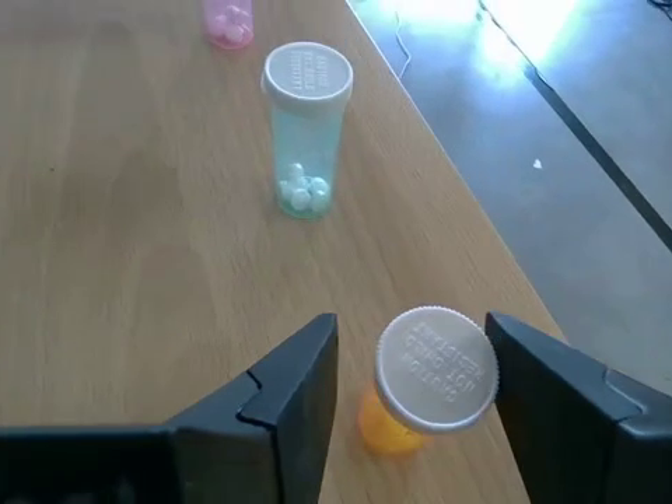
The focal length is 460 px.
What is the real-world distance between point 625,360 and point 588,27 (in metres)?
1.669

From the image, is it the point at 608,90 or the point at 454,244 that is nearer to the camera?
the point at 454,244

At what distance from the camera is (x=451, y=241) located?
0.181 m

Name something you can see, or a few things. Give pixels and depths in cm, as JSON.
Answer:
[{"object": "pale green bottle", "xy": [304, 129], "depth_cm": 13.9}, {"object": "pink bottle", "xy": [228, 21], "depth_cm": 22.7}, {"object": "orange medicine bottle", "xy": [430, 378], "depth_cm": 9.1}]

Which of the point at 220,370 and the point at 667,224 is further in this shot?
the point at 667,224

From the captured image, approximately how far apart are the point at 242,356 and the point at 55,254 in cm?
7.6

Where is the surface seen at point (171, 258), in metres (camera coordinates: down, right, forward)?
(0.002, -0.058, 0.167)

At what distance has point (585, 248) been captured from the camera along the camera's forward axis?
141.0cm

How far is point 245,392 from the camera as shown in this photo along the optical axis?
6.7cm

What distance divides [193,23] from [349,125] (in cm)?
9.7

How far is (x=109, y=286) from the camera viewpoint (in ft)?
0.526

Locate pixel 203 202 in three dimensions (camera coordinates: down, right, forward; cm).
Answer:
(-1.9, -5.0, 17.9)

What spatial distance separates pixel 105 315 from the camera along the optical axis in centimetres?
15.5

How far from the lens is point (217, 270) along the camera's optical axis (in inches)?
6.53

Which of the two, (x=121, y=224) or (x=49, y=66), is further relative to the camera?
(x=49, y=66)

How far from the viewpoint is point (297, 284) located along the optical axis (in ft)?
0.544

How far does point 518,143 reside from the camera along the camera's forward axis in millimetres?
1625

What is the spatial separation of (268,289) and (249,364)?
2.8 cm
